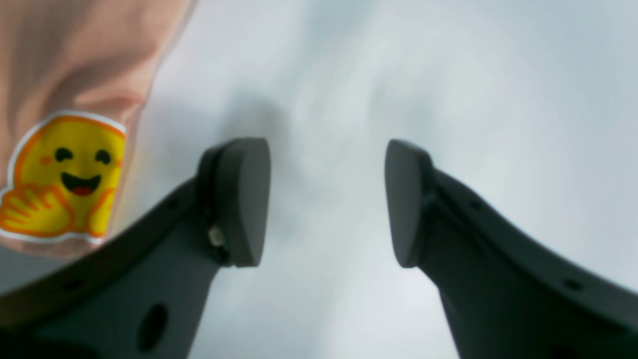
Report the point-to-point distance between the shirt located at (54, 43) and the spot at (399, 341). Measure in inches. about 9.4 inches
How far away from the viewer does the spot at (146, 183) sit (inches)? about 6.4 inches
Find the distance between the shirt located at (54, 43) and the camera. Measure in inches. about 5.6 inches
How far from the camera would you say the spot at (6, 205) is (inches)? about 5.7 inches
